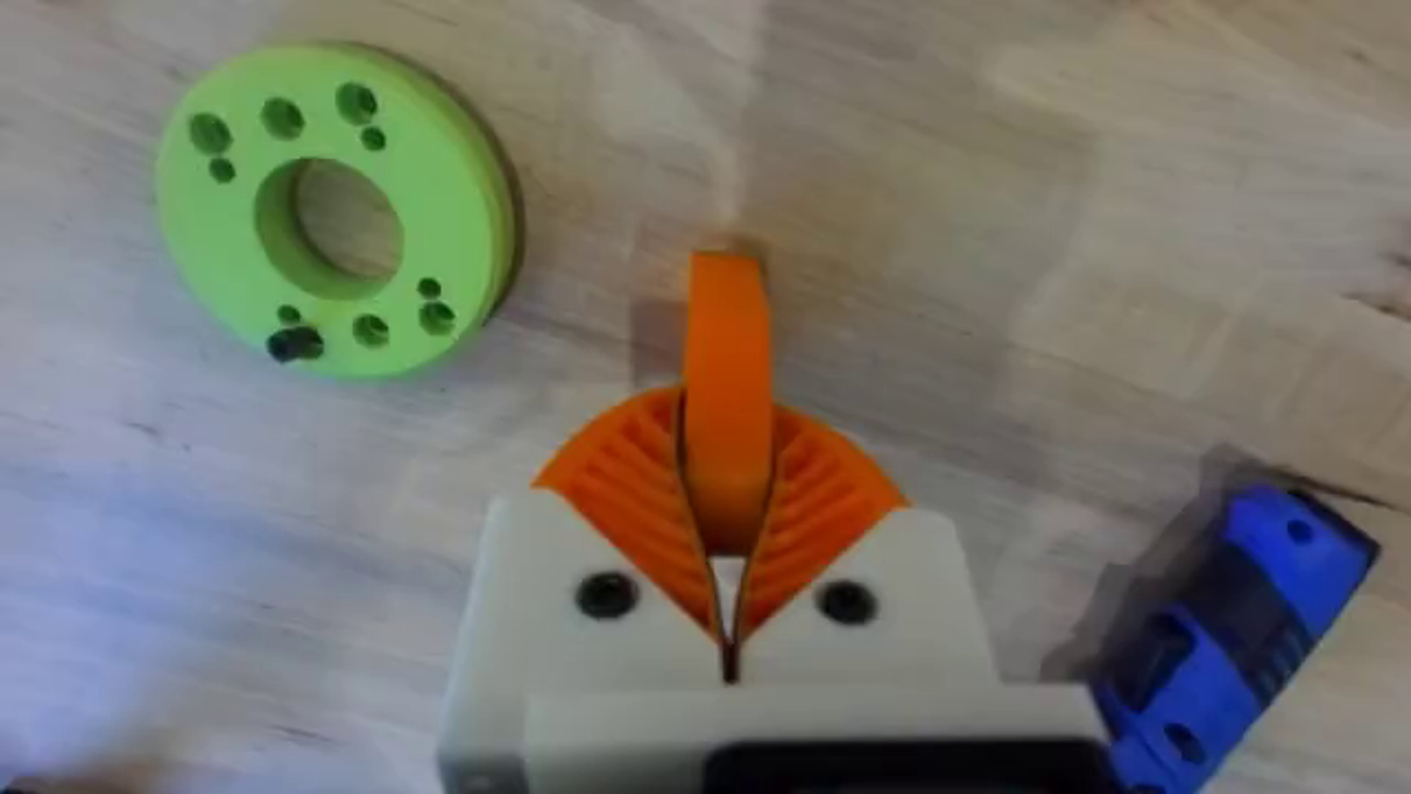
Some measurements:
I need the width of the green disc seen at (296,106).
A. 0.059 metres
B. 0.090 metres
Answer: B
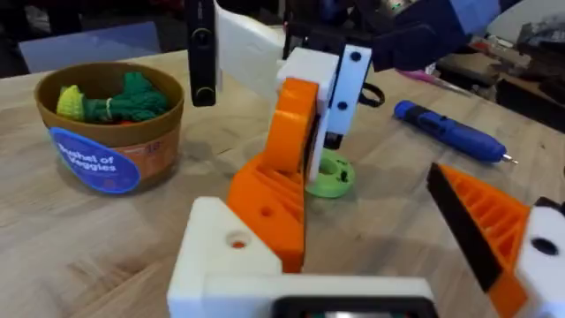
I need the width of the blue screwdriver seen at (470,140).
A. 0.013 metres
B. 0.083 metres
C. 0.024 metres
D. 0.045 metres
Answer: D
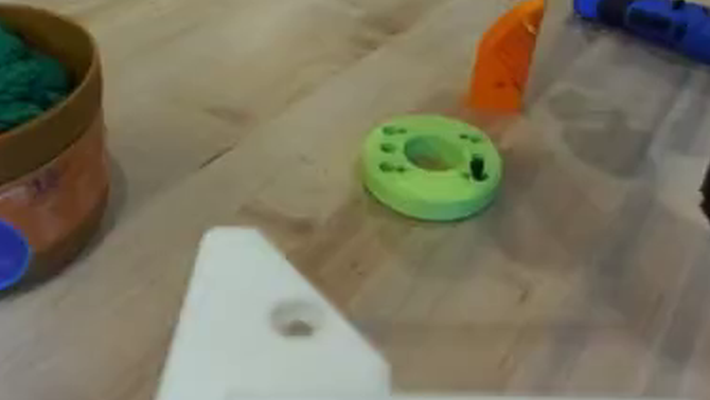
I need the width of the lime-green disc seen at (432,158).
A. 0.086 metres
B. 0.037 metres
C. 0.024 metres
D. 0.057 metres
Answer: A
